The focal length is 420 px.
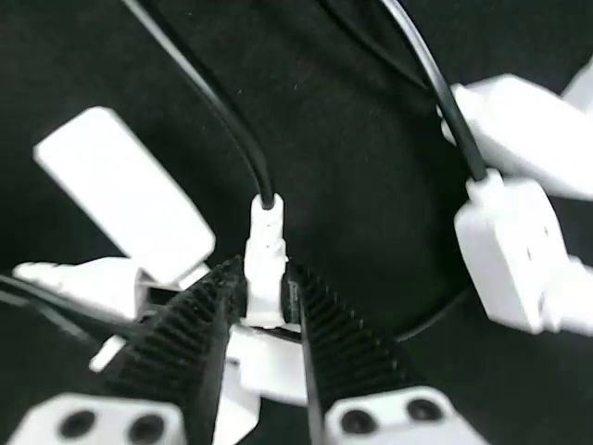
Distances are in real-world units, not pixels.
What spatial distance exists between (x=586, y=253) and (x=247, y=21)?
164 millimetres

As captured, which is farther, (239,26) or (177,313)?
(239,26)

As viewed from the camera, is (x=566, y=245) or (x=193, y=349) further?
(x=566, y=245)

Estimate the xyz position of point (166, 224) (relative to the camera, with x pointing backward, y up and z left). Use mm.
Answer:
(-117, -3, 35)

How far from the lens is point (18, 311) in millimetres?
144

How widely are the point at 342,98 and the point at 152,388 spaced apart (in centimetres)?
10.7

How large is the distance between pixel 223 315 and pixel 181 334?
0.014m

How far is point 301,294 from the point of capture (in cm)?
11.6

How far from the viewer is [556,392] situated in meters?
0.193

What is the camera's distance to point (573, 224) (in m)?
0.173

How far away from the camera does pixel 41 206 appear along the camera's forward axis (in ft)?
0.450

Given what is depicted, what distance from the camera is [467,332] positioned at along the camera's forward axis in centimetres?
17.7

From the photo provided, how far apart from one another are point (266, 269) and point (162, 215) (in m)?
0.034

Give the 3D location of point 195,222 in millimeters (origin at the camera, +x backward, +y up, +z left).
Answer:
(-119, -2, 27)

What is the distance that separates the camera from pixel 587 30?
0.506ft

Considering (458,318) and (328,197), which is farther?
(458,318)

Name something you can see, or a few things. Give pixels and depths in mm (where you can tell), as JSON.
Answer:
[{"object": "white held plug", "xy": [265, 251], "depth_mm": 127}, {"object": "black plug cable", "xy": [217, 100]}]

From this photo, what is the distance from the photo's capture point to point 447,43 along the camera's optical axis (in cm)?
14.7
